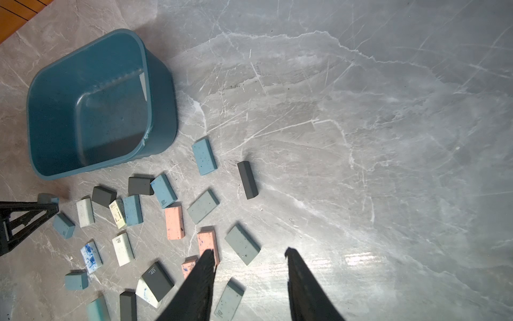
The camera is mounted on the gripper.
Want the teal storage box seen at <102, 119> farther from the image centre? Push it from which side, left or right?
Right

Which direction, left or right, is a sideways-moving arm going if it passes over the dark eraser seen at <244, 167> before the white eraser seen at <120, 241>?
Left

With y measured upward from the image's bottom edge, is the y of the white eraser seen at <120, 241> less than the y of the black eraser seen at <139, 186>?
Yes

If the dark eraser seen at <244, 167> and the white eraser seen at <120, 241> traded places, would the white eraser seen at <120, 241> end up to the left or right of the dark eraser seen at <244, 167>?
Right

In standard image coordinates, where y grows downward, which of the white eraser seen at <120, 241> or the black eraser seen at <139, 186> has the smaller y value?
The black eraser

